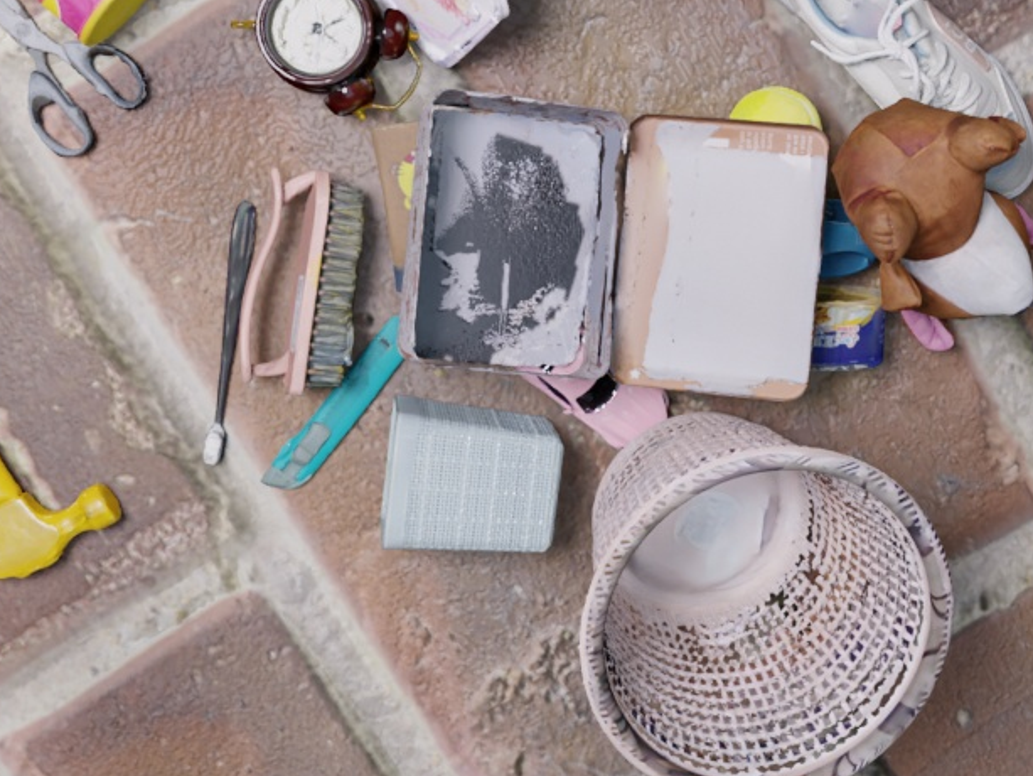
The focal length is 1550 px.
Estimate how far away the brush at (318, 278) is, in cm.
102.0
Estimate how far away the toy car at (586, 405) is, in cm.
105.9
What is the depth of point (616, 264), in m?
0.939
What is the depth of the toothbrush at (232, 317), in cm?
104.2
